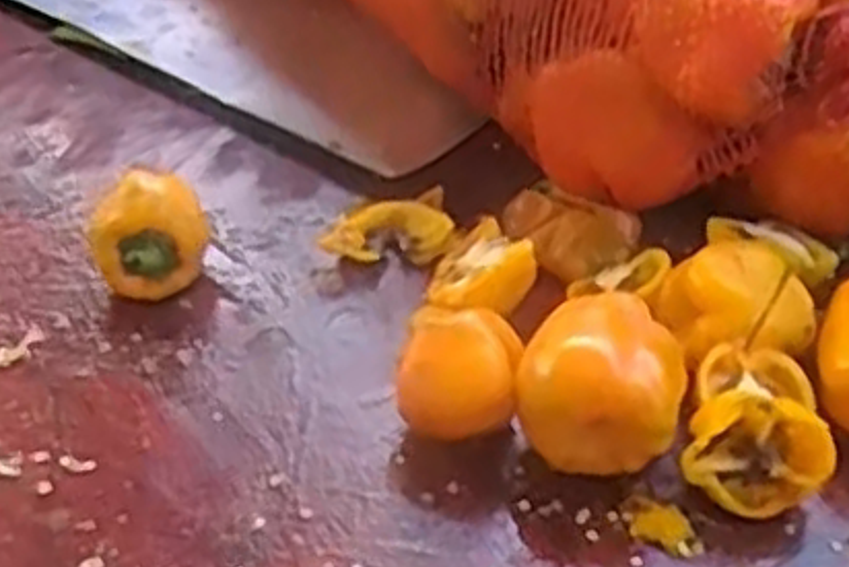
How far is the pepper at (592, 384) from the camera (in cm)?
52.3
